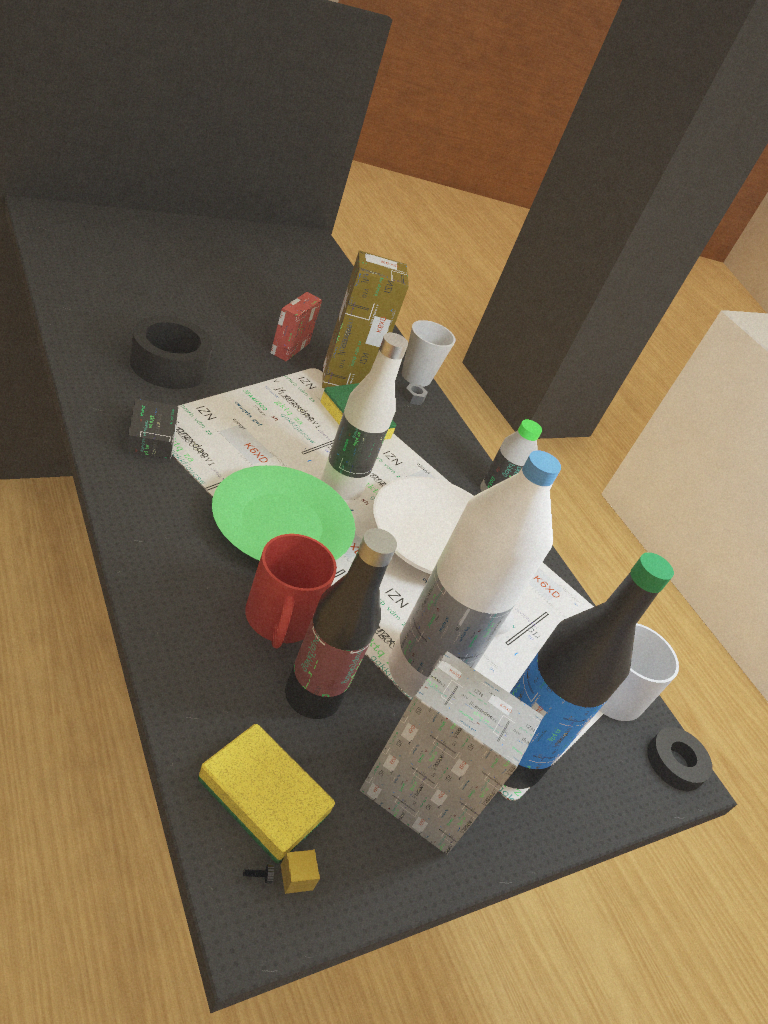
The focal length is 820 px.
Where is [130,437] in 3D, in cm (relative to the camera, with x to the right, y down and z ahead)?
(-31.0, -9.1, 100.7)

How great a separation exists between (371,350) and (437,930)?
0.96 metres

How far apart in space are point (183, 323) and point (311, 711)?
0.63 meters

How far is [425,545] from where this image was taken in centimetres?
106.3

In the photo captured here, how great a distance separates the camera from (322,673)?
2.564 ft

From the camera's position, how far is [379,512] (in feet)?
3.45

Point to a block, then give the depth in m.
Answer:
(300,871), 0.689 m

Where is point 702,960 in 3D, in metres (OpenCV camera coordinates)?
(0.576, 0.812, 1.490)

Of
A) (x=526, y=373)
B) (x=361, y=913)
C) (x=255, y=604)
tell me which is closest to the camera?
(x=361, y=913)

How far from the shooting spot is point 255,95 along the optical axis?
56.36 inches

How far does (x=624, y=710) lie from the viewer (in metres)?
0.94

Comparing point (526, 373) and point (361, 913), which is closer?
point (361, 913)

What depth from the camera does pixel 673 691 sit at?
1.97 meters

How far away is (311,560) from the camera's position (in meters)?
0.90

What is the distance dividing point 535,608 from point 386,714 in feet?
0.92

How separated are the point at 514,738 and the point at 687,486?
5.553ft

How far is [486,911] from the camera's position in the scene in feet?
4.69

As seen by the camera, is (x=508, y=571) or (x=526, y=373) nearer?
(x=508, y=571)
